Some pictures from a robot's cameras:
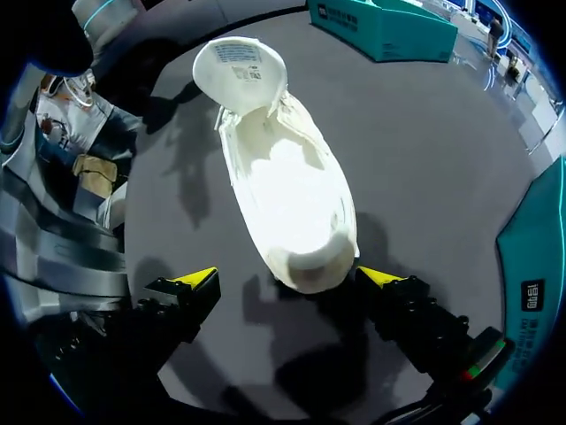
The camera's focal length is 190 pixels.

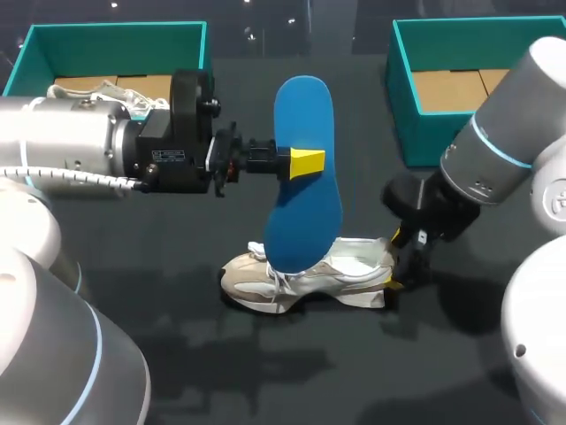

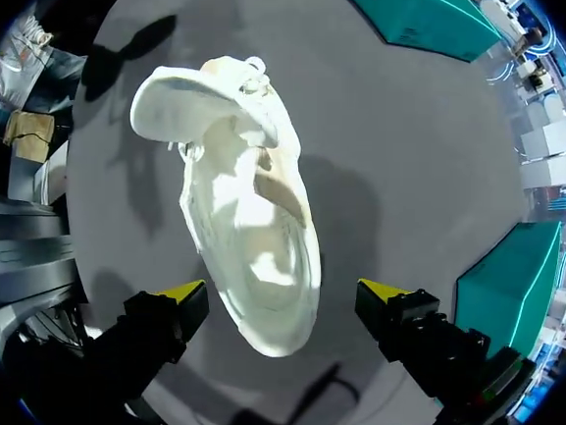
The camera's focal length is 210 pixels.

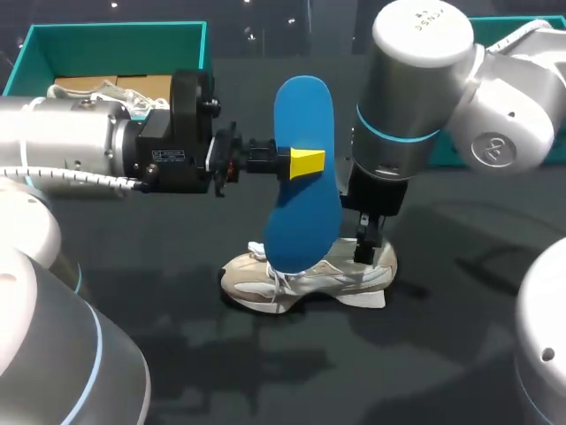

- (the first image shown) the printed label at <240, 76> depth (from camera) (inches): 4.6
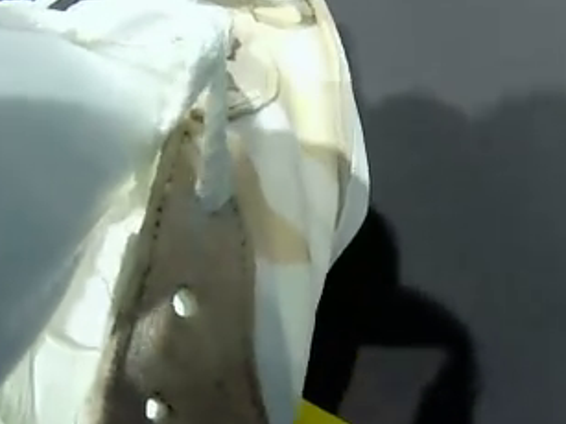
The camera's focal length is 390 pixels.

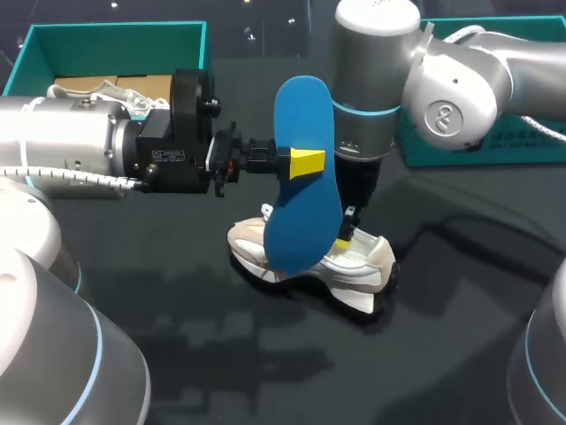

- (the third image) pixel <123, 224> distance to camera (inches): 8.7
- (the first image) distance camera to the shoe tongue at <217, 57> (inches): 3.9
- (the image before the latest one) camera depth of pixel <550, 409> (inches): 6.2
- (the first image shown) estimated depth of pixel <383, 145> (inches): 8.8
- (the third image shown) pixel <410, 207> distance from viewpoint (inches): 9.2
